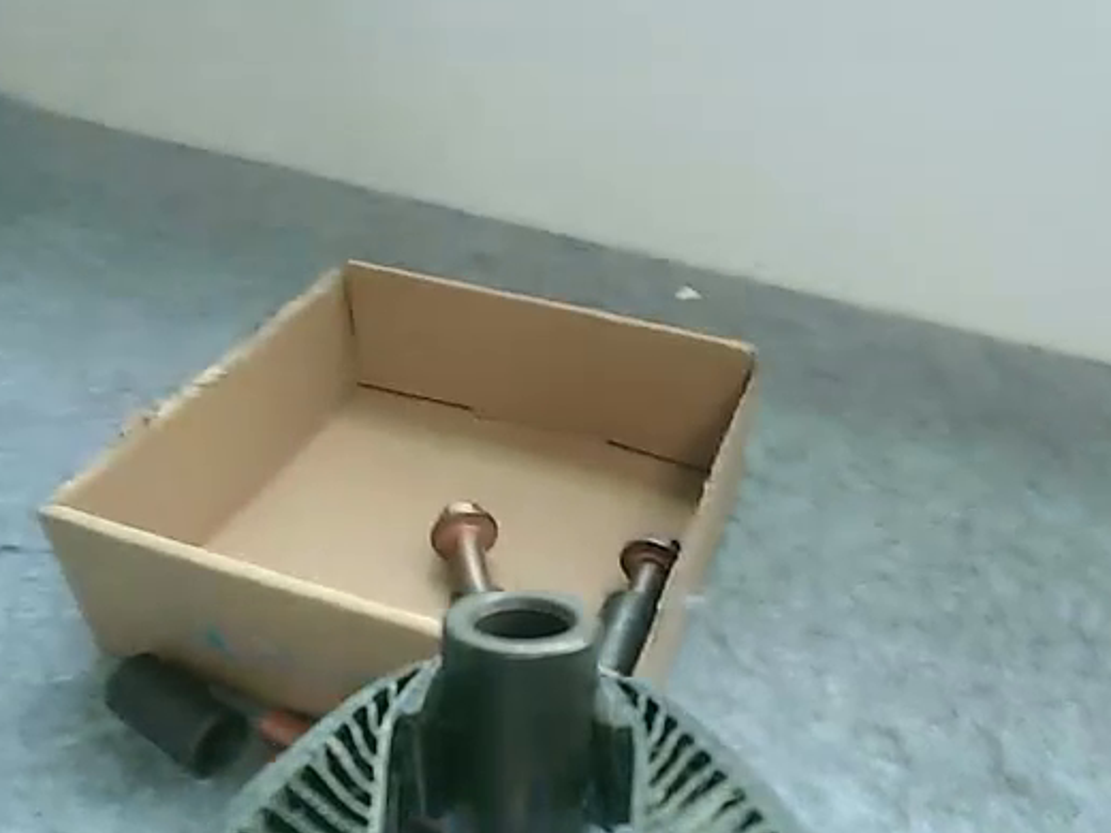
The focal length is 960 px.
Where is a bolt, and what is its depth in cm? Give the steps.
Location: (466, 528)
Endpoints: (434, 548), (488, 548)
Apparent size = 488 − 434 = 54 px
Actual size ≈ 1.7 cm
Depth = focal length × actual size / apparent size = 960 × 1.7 / 54 = 30.2 cm
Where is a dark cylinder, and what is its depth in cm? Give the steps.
Location: (513, 688)
Endpoints: (442, 750), (591, 758)
Apparent size = √((591 − 442)² + (758 − 750)²) = 149 px
Actual size ≈ 1.7 cm
Depth = focal length × actual size / apparent size = 960 × 1.7 / 149 = 11.0 cm
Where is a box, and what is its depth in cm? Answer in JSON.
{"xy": [347, 389], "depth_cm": 36.6}
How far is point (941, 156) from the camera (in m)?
0.397
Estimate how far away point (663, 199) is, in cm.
46.1
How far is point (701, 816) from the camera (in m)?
0.094
